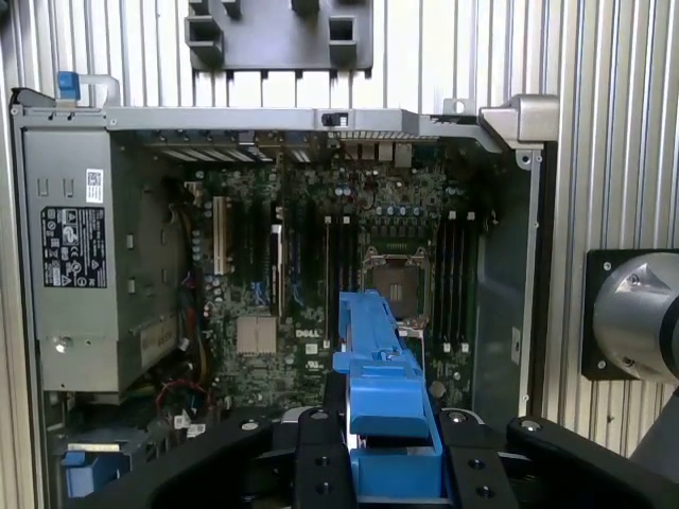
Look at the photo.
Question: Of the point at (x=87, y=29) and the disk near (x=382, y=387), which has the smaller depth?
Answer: The disk near (x=382, y=387).

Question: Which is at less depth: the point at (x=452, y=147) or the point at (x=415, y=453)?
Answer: The point at (x=415, y=453).

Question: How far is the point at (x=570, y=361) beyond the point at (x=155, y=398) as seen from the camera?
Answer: 0.082 m.

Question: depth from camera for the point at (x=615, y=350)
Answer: 0.487 m.

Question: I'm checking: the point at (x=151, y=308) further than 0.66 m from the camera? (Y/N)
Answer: N.

